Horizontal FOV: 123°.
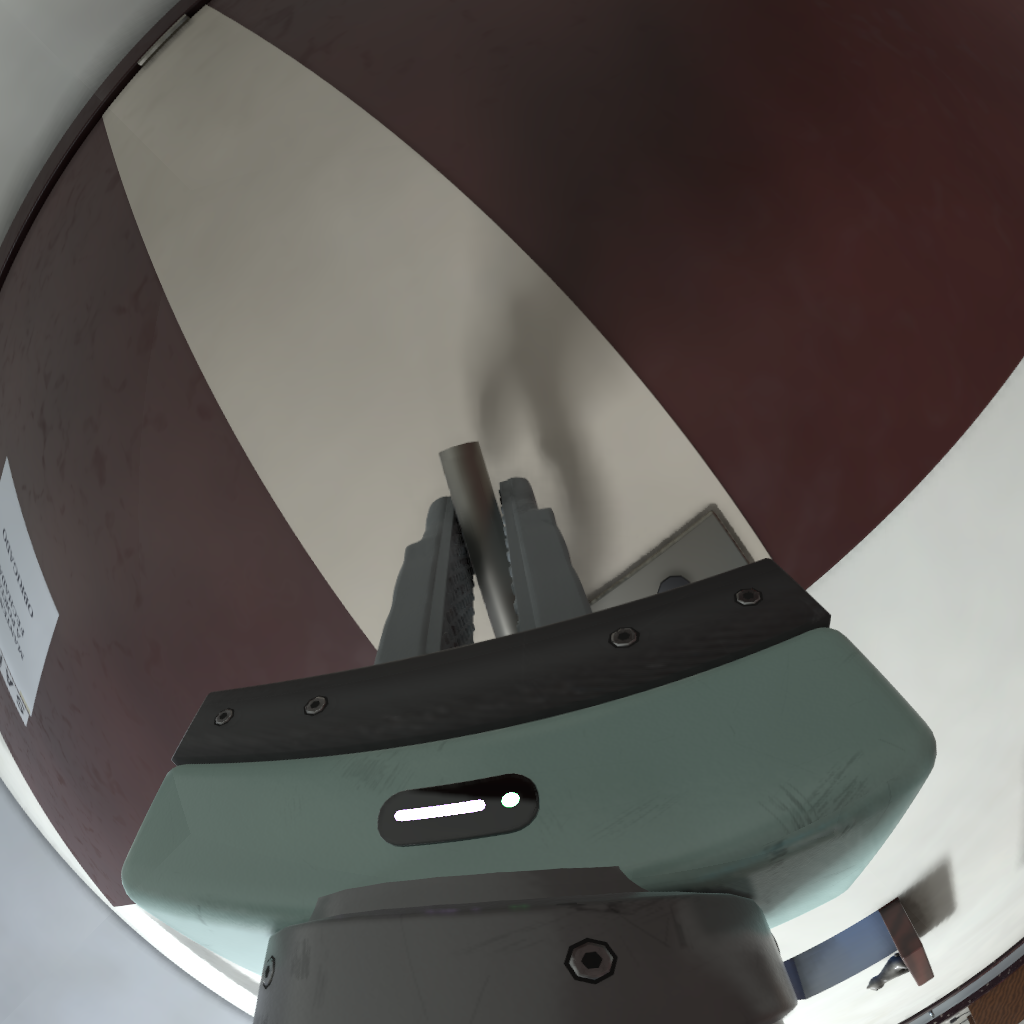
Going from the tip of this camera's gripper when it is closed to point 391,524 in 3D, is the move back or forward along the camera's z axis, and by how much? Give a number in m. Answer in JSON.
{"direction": "forward", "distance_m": 0.039}

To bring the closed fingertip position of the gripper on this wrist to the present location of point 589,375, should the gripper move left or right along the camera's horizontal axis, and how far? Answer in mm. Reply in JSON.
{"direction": "right", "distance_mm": 44}

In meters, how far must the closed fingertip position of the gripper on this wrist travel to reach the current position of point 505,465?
0.035

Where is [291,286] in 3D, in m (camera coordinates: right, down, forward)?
(-0.124, -0.126, 0.226)

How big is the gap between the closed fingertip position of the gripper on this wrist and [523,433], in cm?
4.6

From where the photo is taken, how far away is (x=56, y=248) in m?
0.287

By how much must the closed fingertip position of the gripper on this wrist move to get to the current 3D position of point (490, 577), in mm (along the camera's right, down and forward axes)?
(3, 20, -30)

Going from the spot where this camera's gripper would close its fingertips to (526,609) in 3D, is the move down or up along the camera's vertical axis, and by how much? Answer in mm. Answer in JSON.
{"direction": "down", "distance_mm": 20}

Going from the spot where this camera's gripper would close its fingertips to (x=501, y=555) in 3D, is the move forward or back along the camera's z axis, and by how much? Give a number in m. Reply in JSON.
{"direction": "back", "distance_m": 0.029}

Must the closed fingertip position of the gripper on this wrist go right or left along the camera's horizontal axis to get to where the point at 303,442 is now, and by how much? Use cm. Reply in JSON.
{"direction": "left", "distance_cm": 9.9}

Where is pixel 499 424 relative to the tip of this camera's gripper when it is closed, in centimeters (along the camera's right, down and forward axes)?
(0.5, -4.0, 2.5)

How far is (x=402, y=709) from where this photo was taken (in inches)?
2.54

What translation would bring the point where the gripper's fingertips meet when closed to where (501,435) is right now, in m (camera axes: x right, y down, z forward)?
(0.006, -0.036, 0.025)

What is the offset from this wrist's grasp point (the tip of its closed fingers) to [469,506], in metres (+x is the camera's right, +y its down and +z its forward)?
(-0.004, -0.003, -0.031)

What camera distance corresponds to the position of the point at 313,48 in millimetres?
213

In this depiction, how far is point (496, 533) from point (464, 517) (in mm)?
12

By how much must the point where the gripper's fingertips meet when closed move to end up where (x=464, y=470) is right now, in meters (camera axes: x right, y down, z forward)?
(-0.005, -0.015, -0.031)

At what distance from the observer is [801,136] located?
166mm

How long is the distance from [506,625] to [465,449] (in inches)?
2.36
